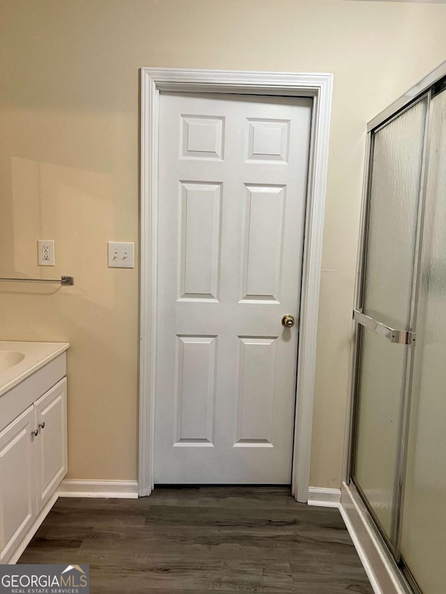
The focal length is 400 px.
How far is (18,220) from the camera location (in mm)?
1928

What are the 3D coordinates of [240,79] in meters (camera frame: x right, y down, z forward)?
(0.08, -1.01, 1.85)

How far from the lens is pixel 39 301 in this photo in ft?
6.49

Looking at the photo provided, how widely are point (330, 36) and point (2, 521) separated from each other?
243cm

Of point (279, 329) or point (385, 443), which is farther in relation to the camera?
point (279, 329)

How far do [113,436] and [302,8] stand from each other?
2268 mm

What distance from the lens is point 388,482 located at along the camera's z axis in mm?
1622

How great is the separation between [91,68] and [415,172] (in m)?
1.50

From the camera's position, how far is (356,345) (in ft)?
6.59

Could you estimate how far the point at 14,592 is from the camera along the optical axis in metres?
1.44

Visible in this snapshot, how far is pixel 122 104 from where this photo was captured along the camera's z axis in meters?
1.88

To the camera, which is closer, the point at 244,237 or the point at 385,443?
the point at 385,443

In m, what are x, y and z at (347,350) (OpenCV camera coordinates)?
(0.64, 0.27, 2.04)

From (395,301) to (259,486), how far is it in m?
1.29

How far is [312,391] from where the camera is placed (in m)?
2.04

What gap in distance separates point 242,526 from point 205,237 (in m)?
1.41

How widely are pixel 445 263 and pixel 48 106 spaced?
5.97 ft

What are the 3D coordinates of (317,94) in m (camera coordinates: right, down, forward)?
(0.45, -0.96, 1.89)

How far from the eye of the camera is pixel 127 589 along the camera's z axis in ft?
5.03

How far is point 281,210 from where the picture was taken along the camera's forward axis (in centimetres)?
203

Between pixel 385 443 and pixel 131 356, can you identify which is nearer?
pixel 385 443
